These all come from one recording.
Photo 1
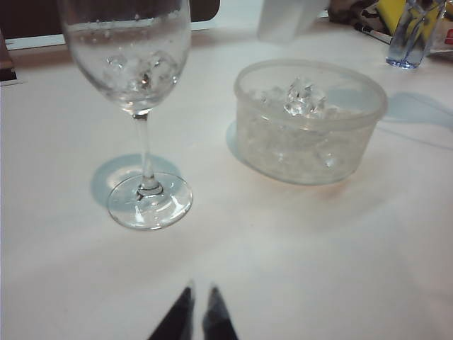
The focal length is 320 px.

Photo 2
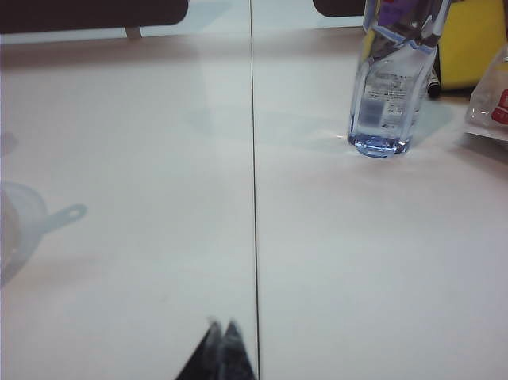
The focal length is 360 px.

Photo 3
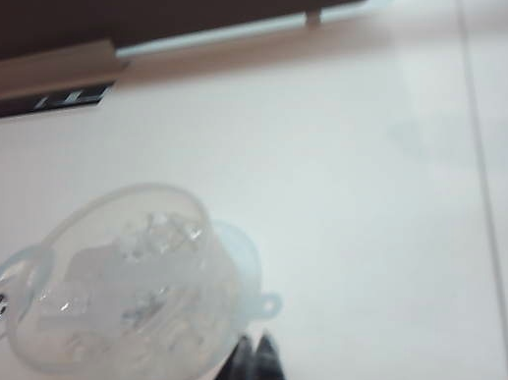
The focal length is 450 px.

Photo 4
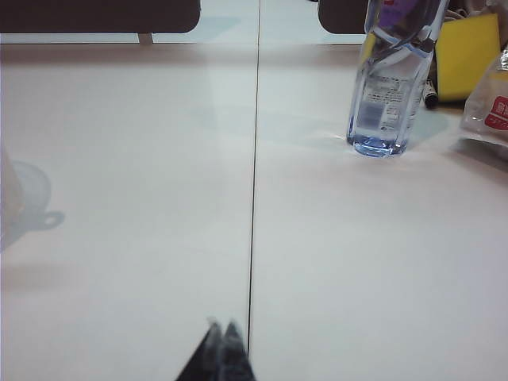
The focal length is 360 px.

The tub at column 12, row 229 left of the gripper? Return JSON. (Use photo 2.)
{"answer": true}
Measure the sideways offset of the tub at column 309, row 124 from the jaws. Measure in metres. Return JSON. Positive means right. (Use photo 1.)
{"right_m": 0.075}
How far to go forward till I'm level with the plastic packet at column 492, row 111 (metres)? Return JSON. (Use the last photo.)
{"answer_m": 0.276}
